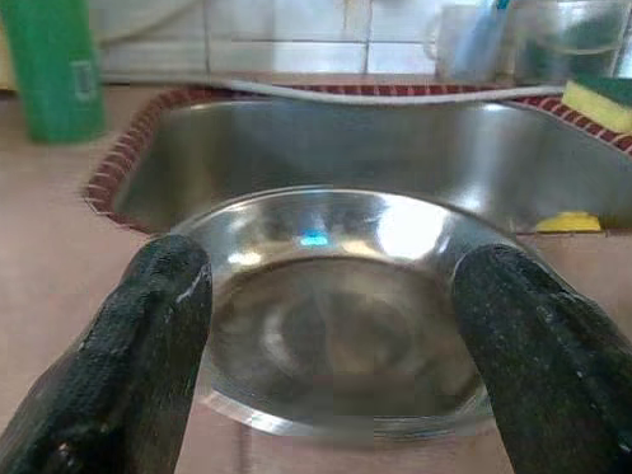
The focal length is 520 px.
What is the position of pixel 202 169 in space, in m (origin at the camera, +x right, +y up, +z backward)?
(-0.118, 0.070, -0.530)

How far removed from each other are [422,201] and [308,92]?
1.096 ft

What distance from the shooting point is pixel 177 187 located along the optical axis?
19.52 inches

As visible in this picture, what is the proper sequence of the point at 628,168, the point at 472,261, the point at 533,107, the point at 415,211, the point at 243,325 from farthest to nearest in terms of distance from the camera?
the point at 533,107 > the point at 628,168 > the point at 415,211 > the point at 243,325 > the point at 472,261

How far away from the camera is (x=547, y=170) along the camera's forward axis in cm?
51.6

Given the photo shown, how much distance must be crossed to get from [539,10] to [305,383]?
0.50m

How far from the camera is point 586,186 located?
46.2 centimetres

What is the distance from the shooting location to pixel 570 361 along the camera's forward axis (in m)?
0.07

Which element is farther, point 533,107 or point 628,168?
point 533,107

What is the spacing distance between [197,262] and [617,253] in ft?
0.77

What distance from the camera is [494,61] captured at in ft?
1.88

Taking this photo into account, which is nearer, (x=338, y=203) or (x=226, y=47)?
(x=338, y=203)

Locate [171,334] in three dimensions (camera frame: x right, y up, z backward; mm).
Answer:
(-21, -14, -74)

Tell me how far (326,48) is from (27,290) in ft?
1.56

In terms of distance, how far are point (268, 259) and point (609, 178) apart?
33.7cm

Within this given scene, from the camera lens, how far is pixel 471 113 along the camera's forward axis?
21.91 inches

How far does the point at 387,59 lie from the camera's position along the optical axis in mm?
612

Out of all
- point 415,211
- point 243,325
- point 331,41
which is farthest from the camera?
point 331,41

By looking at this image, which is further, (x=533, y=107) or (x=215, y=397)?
(x=533, y=107)

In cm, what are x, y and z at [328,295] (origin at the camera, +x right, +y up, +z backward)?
(0.5, -2.5, -22.3)

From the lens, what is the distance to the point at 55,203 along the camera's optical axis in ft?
0.92

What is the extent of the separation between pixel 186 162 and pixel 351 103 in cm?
18.1

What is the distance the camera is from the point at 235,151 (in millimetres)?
549
